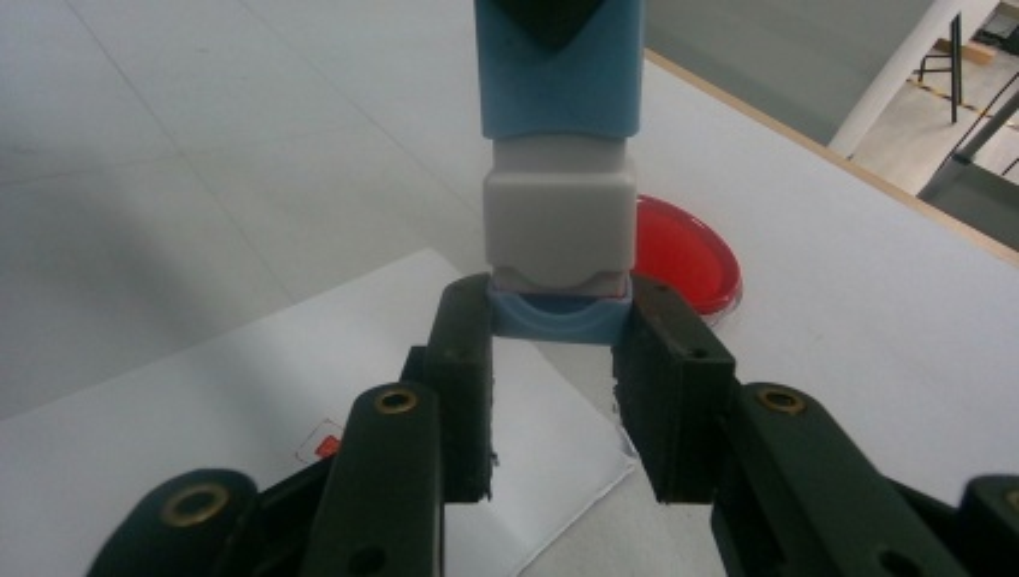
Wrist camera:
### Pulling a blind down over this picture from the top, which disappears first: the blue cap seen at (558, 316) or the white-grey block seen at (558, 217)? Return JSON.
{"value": "the white-grey block"}

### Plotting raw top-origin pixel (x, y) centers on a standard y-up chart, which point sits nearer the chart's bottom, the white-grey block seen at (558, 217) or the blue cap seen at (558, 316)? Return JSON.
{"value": "the white-grey block"}

